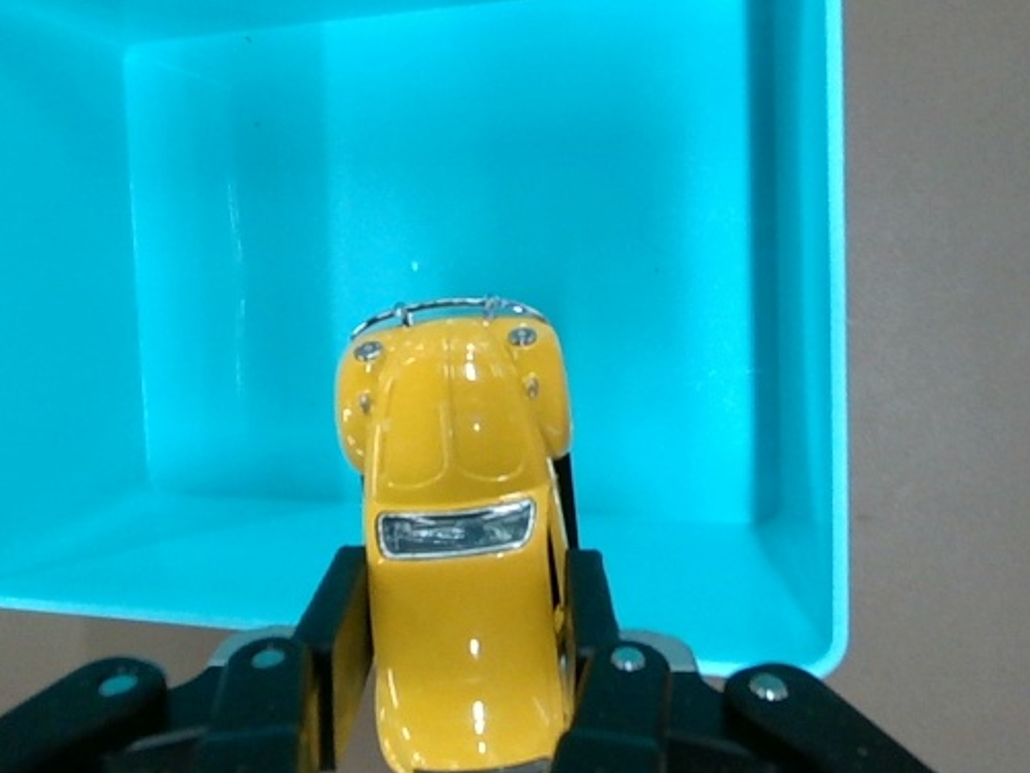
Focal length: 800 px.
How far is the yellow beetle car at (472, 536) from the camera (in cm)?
14.8
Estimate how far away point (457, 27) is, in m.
0.34
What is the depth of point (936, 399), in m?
0.31
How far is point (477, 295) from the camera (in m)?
0.34
